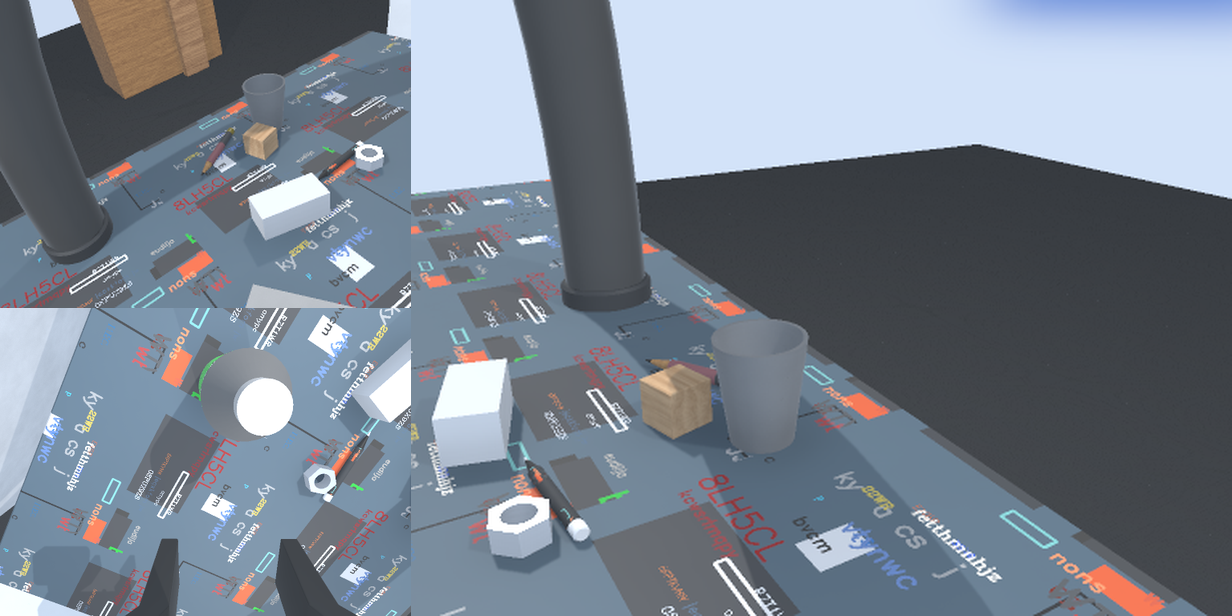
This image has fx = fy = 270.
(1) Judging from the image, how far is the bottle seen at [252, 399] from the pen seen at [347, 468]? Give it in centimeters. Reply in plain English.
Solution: The Euclidean distance from the bottle seen at [252, 399] to the pen seen at [347, 468] measures 24.9 centimeters.
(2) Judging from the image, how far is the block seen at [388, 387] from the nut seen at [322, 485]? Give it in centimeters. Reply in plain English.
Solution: The Euclidean distance from the block seen at [388, 387] to the nut seen at [322, 485] measures 13.0 centimeters.
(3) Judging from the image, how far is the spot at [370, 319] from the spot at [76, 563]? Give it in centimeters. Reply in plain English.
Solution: The Euclidean distance from the spot at [370, 319] to the spot at [76, 563] measures 46.9 centimeters.
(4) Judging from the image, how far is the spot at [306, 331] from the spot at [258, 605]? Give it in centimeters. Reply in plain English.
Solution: The Euclidean distance from the spot at [306, 331] to the spot at [258, 605] measures 38.3 centimeters.
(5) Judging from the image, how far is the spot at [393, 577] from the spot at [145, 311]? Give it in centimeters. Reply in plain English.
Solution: The Euclidean distance from the spot at [393, 577] to the spot at [145, 311] measures 49.3 centimeters.
